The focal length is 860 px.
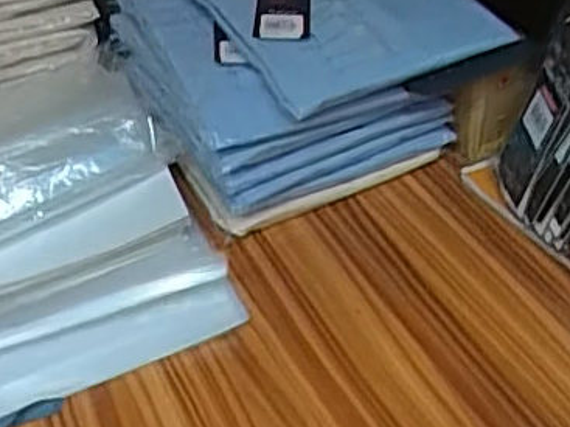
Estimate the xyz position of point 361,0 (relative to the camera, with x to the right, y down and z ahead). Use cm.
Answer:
(6.6, -18.5, 74.2)

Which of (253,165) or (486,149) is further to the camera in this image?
(486,149)

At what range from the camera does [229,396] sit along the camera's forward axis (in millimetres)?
618

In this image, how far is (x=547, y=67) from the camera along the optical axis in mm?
676

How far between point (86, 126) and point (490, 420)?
402 millimetres

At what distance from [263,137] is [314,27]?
0.106 meters

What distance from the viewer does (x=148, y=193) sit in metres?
0.742

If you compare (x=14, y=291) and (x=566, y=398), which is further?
(x=14, y=291)

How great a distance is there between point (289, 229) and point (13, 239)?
0.753ft

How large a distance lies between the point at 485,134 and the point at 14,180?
409 mm

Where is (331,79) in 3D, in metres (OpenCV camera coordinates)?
(0.036, -0.103, 0.660)

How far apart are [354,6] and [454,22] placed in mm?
86

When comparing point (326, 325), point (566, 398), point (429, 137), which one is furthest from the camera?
point (429, 137)

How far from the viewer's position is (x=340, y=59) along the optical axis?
2.255 ft

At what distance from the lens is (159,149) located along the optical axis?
0.749 metres

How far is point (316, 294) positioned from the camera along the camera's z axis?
678mm

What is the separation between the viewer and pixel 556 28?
67.6cm

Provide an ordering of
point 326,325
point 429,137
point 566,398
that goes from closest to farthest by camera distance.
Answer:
1. point 566,398
2. point 326,325
3. point 429,137

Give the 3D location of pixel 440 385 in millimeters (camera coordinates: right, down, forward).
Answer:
(109, 121, 610)

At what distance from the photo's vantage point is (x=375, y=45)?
0.703m

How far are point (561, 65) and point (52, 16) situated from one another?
506 mm

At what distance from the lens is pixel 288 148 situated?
0.695 metres

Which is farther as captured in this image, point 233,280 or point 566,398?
point 233,280
